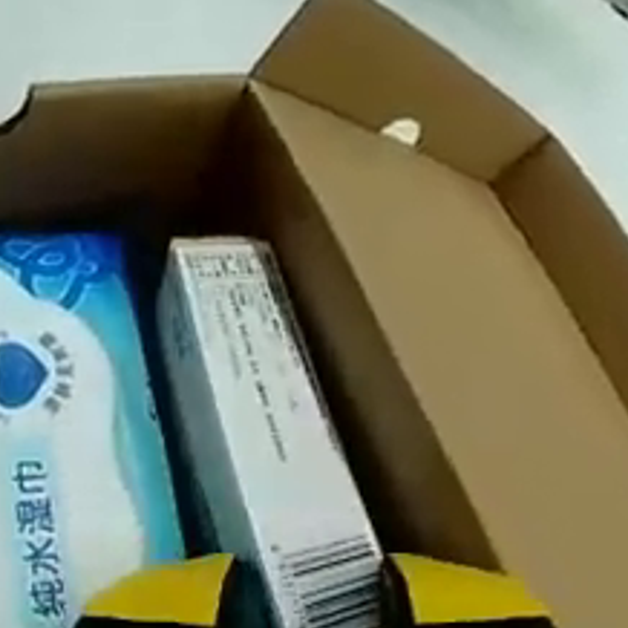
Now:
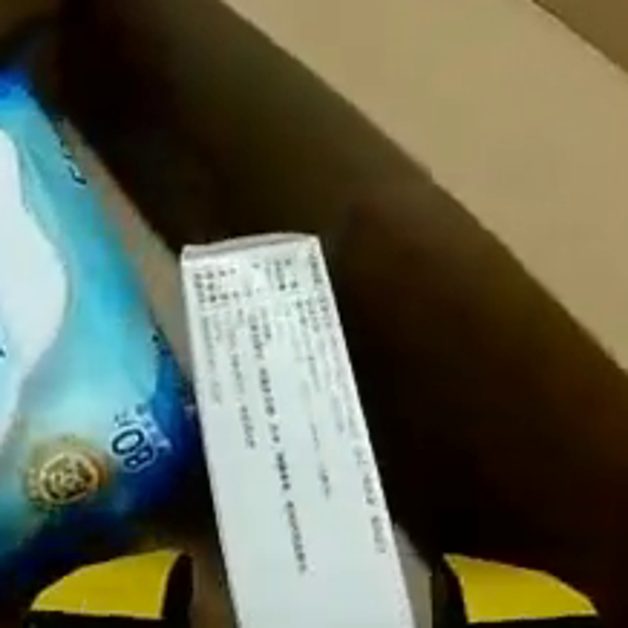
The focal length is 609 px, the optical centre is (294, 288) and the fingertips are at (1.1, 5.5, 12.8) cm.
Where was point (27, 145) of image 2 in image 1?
[121, 372]
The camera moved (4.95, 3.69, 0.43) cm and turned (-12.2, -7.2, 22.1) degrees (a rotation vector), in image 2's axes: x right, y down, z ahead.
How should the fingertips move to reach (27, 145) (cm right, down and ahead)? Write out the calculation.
Same point in image 1: (121, 372)
Lens distortion: too large to triangulate
Estimated depth ≈ 14.3 cm
Right of the camera ≈ -6.9 cm
Down from the camera ≈ -3.7 cm
Offset = (right, down, depth) - fingertips = (-6.9, -3.7, 14.3) - (1.1, 5.5, 12.8) = (-8.0, -9.2, 1.5) cm
Is that point where the fingertips would close? no
